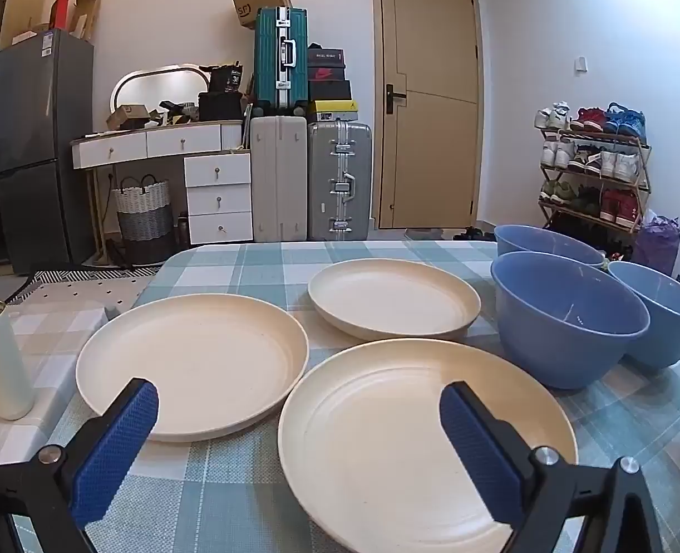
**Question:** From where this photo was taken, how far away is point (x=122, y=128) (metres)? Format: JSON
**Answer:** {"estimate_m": 1.869}

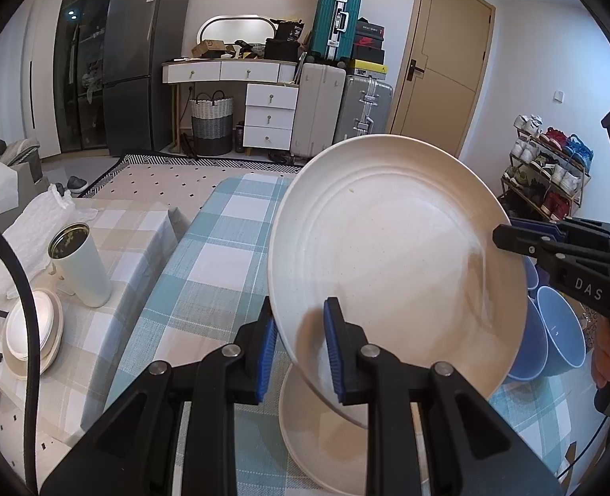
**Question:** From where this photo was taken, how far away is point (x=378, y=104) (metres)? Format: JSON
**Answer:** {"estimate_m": 1.859}

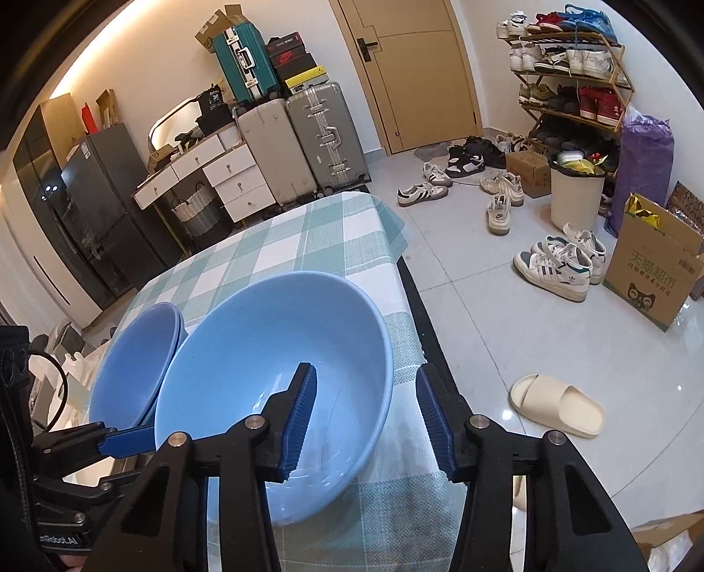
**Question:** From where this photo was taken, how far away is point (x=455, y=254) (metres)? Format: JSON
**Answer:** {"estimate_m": 1.117}

